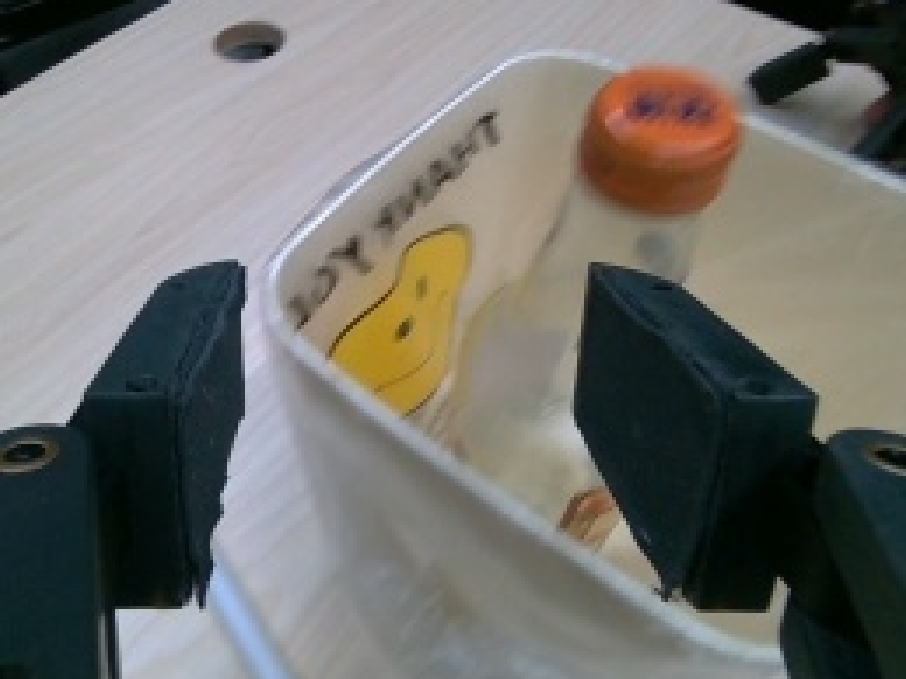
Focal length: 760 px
distance camera to the orange cap @ x=662, y=134: 13.4cm
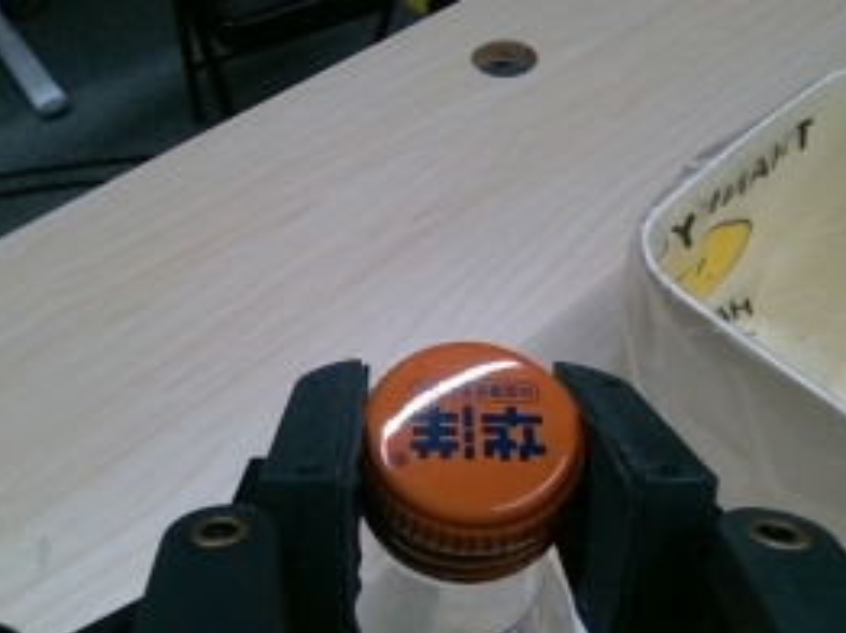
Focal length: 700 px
distance camera to the orange cap @ x=473, y=421: 9.0cm
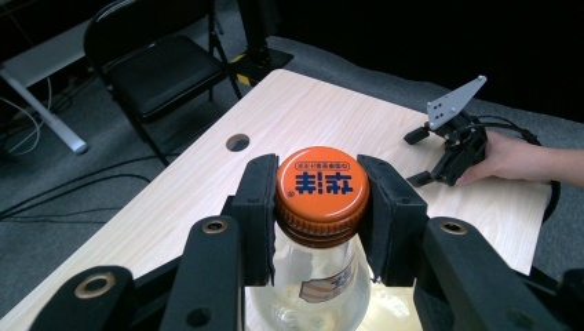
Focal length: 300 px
distance camera to the orange cap @ x=322, y=182: 9.0cm
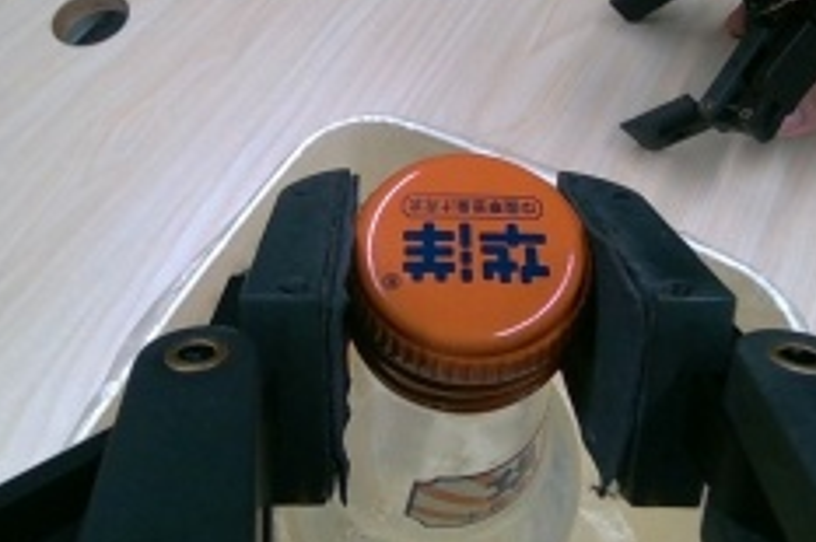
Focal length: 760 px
distance camera to the bottle @ x=460, y=365: 8.2cm
